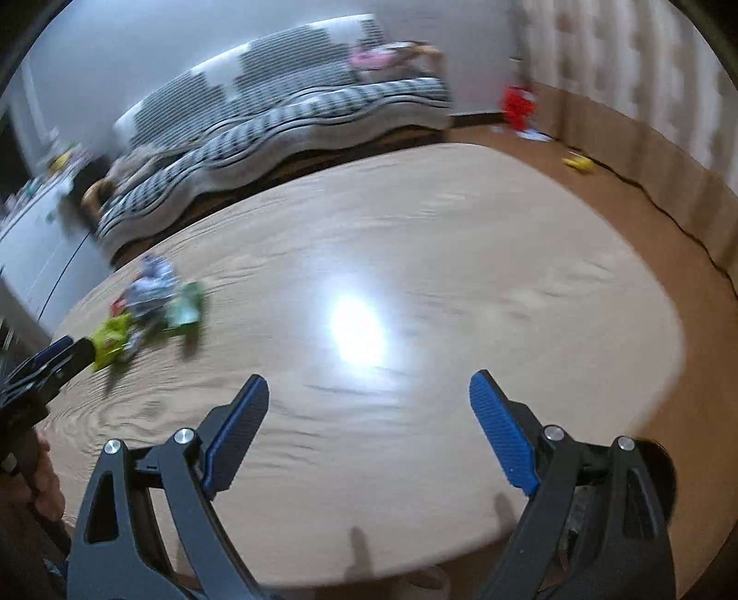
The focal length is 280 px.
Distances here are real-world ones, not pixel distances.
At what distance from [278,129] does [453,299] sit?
94.1cm

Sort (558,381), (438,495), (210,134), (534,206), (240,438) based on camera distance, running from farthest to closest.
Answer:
1. (210,134)
2. (534,206)
3. (558,381)
4. (438,495)
5. (240,438)

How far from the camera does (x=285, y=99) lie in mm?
1096

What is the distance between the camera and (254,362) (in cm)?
23.2

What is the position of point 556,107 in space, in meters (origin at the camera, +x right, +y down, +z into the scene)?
(1.260, -1.317, 1.251)

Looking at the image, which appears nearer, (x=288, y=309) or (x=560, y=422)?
(x=560, y=422)

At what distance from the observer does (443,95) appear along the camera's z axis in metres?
0.879

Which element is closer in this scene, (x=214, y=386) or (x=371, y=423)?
(x=371, y=423)

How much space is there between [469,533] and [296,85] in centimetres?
163.0

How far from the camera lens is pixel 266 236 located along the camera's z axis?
0.358 metres

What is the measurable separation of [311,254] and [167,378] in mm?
216

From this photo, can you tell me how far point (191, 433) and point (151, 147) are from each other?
168.4 cm

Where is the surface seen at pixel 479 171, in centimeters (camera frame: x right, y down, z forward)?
(16.6, -20.0, 37.6)

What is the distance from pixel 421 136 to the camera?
39.25 inches

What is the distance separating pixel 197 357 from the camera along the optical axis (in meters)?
0.248

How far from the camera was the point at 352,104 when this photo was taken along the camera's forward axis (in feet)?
2.763

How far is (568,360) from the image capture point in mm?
178

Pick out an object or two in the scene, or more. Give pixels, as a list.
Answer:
- black bin (664, 471)
